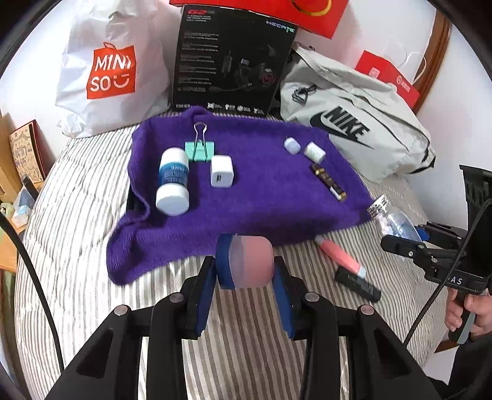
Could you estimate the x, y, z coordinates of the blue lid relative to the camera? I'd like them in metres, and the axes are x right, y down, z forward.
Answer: (-0.011, 0.028, 0.107)
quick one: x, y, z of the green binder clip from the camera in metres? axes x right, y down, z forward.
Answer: (-0.060, -0.092, 0.248)
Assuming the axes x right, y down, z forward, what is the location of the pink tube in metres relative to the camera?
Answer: (0.120, 0.052, 0.210)
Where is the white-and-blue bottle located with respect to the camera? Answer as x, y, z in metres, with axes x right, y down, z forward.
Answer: (-0.072, -0.032, 0.182)
